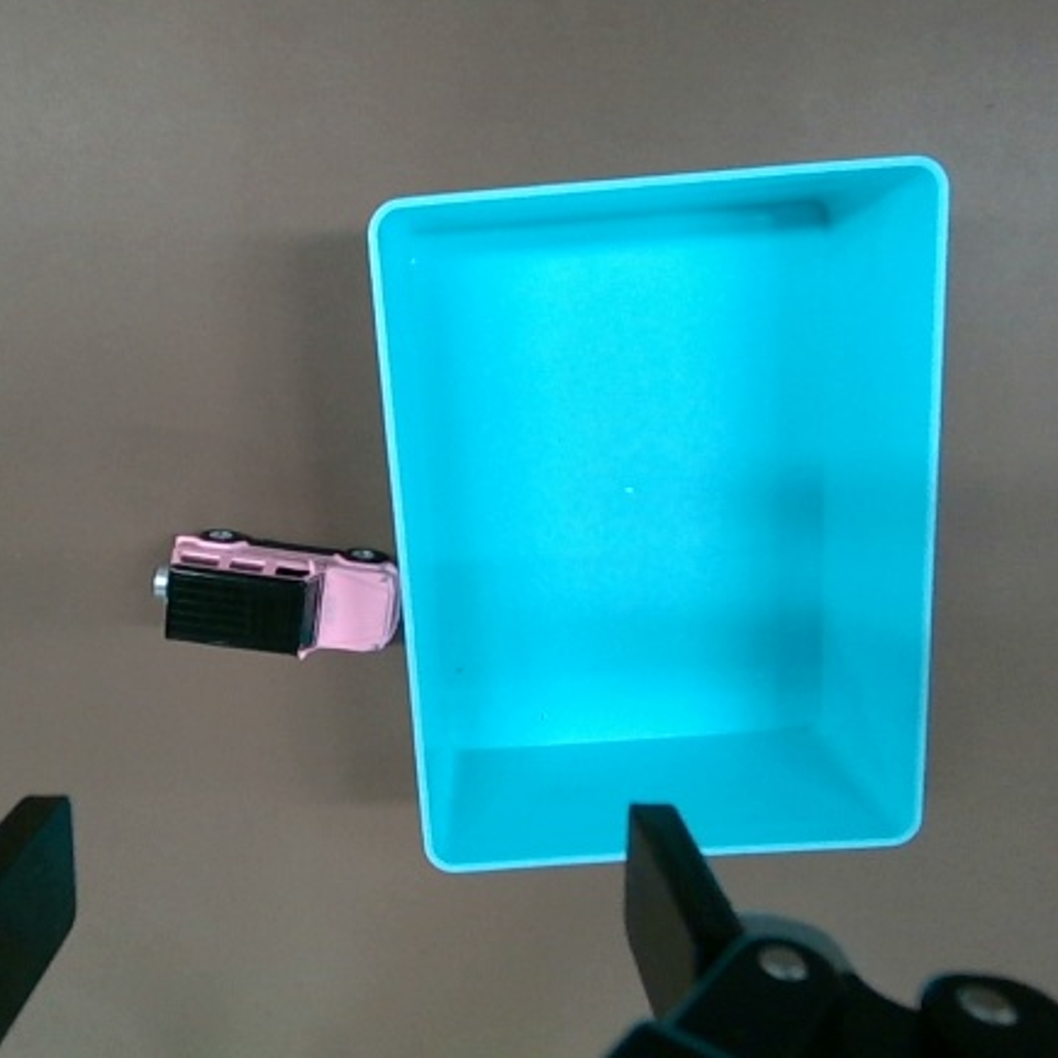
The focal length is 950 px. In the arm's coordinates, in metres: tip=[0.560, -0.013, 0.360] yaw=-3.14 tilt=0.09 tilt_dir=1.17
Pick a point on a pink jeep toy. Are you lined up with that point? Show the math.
Pink jeep toy: pixel (232, 588)
Going straight down, the gripper lands at: (415, 465)
Gap right in the picture ≈ -0.095 m
Gap up in the picture ≈ -0.063 m
Picture right, in the arm's axes = (cos(yaw), sin(yaw)) = (cos(-3.14), sin(-3.14)) = (-1.000, -0.002)
Picture up, in the arm's axes = (-sin(yaw), cos(yaw)) = (0.002, -1.000)
Move = gap right * picture right + gap up * picture up = -0.095 * (-1.000, -0.002) + (-0.063) * (0.002, -1.000) = (0.095, 0.063) m
Target = tip + move = (0.560, -0.013) + (0.095, 0.063) = (0.655, 0.050) m
Distance to move = sqrt(0.095^2 + 0.063^2) = 0.114 m
Lined up (within 0.02 m)? 0.114 >= 0.02, so no
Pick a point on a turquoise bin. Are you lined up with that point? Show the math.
Turquoise bin: pixel (661, 386)
Going straight down, the gripper lands at: (415, 465)
Gap right in the picture ≈ 0.132 m
Gap up in the picture ≈ 0.035 m
Picture right, in the arm's axes = (cos(yaw), sin(yaw)) = (cos(-3.14), sin(-3.14)) = (-1.000, -0.002)
Picture up, in the arm's axes = (-sin(yaw), cos(yaw)) = (0.002, -1.000)
Move = gap right * picture right + gap up * picture up = 0.132 * (-1.000, -0.002) + 0.035 * (0.002, -1.000) = (-0.132, -0.035) m
Target = tip + move = (0.560, -0.013) + (-0.132, -0.035) = (0.428, -0.048) m
Distance to move = sqrt((-0.132)^2 + (-0.035)^2) = 0.137 m
Lined up (within 0.02 m)? 0.137 >= 0.02, so no
